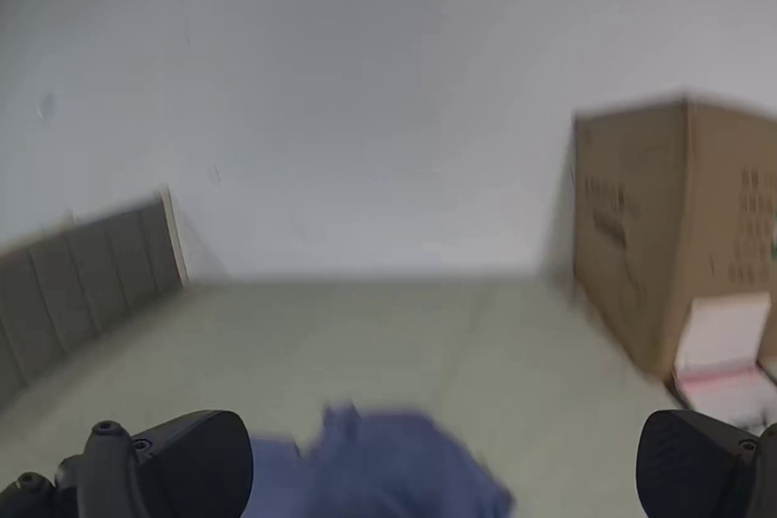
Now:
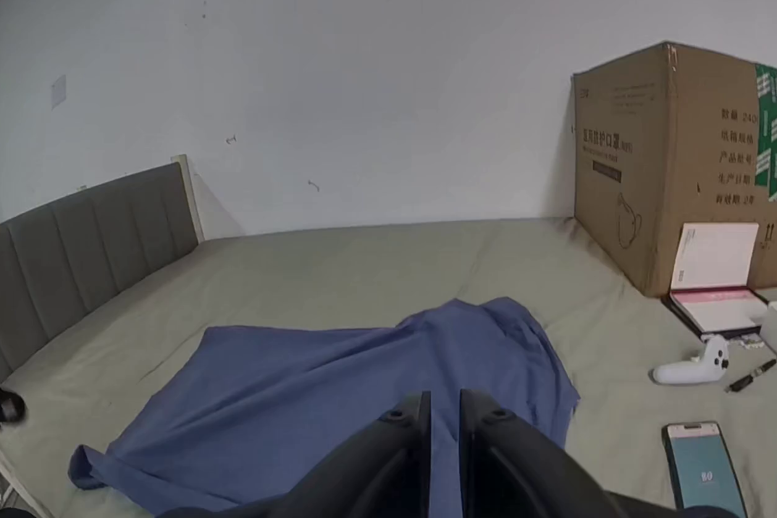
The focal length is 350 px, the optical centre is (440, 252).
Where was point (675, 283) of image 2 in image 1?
[680, 362]
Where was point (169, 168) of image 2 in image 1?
[152, 207]
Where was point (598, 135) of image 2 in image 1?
[601, 187]
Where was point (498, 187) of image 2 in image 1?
[491, 238]
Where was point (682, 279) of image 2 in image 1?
[687, 357]
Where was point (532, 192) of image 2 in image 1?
[528, 241]
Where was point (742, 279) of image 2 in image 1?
[750, 355]
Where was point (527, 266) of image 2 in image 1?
[520, 337]
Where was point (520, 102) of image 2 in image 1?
[517, 147]
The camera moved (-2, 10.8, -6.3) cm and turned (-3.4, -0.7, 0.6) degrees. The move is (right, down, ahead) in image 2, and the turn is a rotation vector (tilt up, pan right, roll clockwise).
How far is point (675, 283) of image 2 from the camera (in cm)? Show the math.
Match in image 1: (680, 362)
Lens distortion: too large to triangulate
Depth by eye ≈ 60.8 cm
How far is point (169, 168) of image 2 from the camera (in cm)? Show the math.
Match in image 1: (152, 207)
Lens distortion: too large to triangulate
Depth by eye ≈ 109.5 cm
